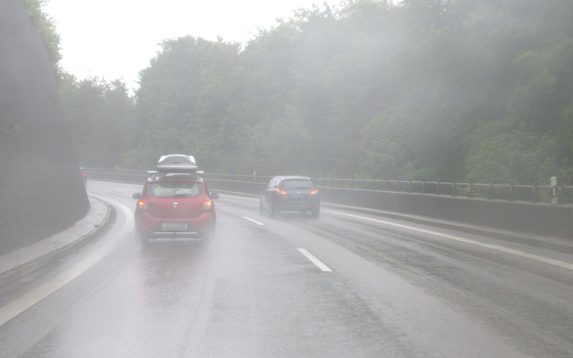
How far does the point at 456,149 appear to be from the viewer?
2798 inches

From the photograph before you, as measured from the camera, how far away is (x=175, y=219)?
2484cm

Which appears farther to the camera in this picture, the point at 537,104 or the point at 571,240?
the point at 537,104

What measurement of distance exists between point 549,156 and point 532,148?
963 mm

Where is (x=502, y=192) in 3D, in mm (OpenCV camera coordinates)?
(7894, 490, 45497)

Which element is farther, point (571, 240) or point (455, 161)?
point (455, 161)

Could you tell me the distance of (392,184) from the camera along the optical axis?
215ft

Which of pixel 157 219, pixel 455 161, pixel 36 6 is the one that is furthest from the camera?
pixel 455 161

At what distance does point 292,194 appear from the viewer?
43.5 metres

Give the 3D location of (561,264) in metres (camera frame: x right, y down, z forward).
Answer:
(4.68, 1.45, 21.19)

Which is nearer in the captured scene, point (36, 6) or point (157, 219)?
point (157, 219)

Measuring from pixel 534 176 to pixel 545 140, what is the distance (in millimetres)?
2022

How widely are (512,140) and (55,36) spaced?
18235mm

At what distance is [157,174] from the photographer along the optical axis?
25.7 metres

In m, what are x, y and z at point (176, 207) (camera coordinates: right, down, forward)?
(-2.22, 0.57, 24.84)

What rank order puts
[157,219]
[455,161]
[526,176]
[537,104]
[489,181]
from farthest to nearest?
[455,161]
[489,181]
[537,104]
[526,176]
[157,219]

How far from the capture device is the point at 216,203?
81.8ft

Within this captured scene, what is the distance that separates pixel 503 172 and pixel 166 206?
2377cm

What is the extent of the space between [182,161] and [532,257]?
7.20 metres

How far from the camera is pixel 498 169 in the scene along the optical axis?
48.4 metres

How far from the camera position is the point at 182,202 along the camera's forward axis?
24.9 metres

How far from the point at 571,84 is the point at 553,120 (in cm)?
408

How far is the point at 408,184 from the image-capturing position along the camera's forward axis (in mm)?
64823
